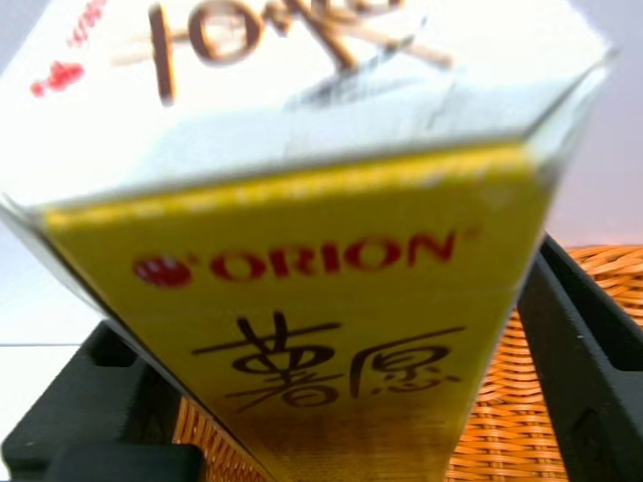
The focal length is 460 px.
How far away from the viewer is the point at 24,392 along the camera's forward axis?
27.9 cm

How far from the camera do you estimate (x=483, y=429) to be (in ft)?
0.735

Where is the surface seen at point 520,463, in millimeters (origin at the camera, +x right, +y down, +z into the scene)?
(94, 105, 213)

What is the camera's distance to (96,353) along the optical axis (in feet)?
0.272

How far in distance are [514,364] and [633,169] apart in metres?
0.103

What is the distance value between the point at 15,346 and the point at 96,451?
0.977 feet

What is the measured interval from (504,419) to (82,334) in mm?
253

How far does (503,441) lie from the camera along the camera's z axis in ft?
0.721

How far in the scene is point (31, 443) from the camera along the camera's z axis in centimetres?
6.6

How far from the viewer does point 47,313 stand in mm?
265

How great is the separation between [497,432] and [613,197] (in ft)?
0.402

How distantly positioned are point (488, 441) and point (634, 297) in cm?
9.4

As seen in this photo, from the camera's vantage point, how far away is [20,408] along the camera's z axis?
0.272 metres

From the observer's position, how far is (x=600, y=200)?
18.4 cm

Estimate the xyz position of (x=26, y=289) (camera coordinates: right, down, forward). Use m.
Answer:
(-0.163, 0.027, 0.246)

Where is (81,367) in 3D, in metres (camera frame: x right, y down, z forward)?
(-0.043, 0.023, 0.079)

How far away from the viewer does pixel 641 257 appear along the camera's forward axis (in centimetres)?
19.6
